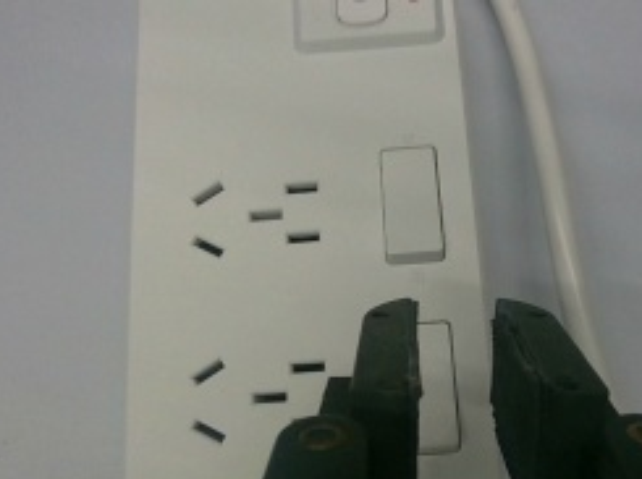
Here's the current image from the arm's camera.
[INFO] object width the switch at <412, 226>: 0.5 inches
